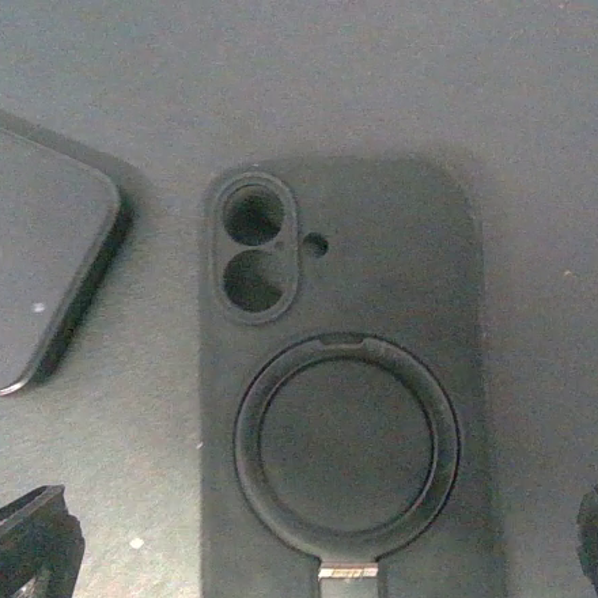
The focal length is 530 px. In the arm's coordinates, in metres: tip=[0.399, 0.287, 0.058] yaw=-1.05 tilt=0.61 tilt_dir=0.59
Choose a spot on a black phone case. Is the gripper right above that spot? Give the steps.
Black phone case: pixel (351, 540)
Going straight down, the gripper lands at: (336, 481)
Gap right in the image ≈ 0.004 m
Gap up in the image ≈ -0.015 m
Image right, in the arm's axes = (cos(yaw), sin(yaw)) = (cos(-1.05), sin(-1.05)) = (0.498, -0.867)
Image up, in the arm's axes = (-sin(yaw), cos(yaw)) = (0.867, 0.498)
Move = gap right * image right + gap up * image up = 0.004 * (0.498, -0.867) + (-0.015) * (0.867, 0.498) = (-0.011, -0.011) m
New position = tip + move = (0.399, 0.287) + (-0.011, -0.011) = (0.388, 0.276) m
Distance to move = sqrt((-0.011)^2 + (-0.011)^2) = 0.016 m
Lined up (within 0.02 m)? 0.016 < 0.02, so yes
